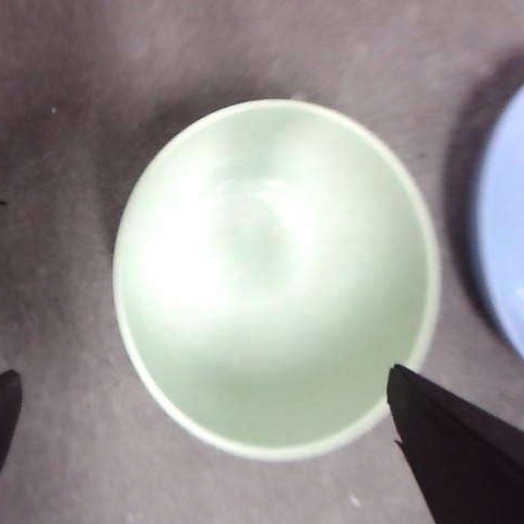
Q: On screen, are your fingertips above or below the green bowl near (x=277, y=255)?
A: In the photo, the fingertips are below the green bowl near (x=277, y=255).
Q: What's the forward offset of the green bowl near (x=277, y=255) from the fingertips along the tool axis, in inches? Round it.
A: 5 in.
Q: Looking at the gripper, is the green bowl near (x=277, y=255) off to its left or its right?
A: Going by the photo, right.
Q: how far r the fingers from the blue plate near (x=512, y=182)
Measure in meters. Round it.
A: My estimate: 0.25 m.
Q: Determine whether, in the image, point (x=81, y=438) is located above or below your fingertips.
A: Point (x=81, y=438) appears below the fingertips in the image.
